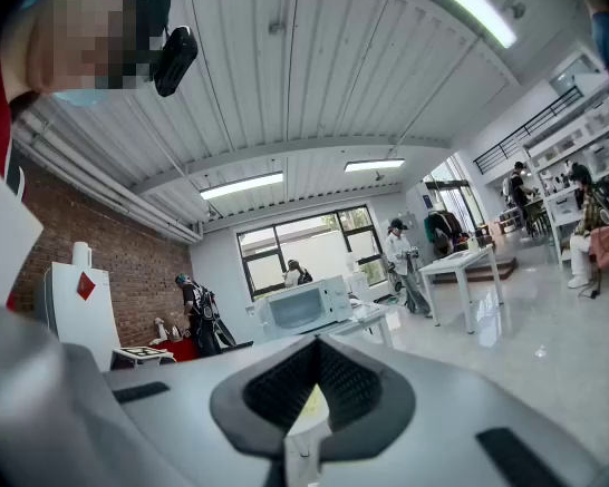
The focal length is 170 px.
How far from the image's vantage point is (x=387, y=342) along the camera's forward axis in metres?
0.734

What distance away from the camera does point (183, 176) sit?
169.6 cm

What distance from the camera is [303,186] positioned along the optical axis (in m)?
3.138

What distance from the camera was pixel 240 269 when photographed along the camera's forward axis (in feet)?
10.847

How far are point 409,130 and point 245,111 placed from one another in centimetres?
227.2

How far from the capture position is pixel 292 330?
0.764 meters

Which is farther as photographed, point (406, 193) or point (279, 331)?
point (406, 193)

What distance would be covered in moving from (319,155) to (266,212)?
163.4 cm

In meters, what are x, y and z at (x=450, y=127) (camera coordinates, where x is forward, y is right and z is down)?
(1.931, 2.368, -1.989)

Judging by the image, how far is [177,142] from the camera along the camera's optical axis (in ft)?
4.757

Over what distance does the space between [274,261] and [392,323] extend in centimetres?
251.6

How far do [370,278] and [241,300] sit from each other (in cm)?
284.1

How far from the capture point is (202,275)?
3.178 m

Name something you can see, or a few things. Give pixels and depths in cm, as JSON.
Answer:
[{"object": "microwave", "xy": [301, 303], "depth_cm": 96.5}]

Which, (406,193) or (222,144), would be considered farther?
(406,193)

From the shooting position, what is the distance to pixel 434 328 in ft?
4.528

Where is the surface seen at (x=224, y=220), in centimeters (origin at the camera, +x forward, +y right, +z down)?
(336.4, -166.6, -50.0)
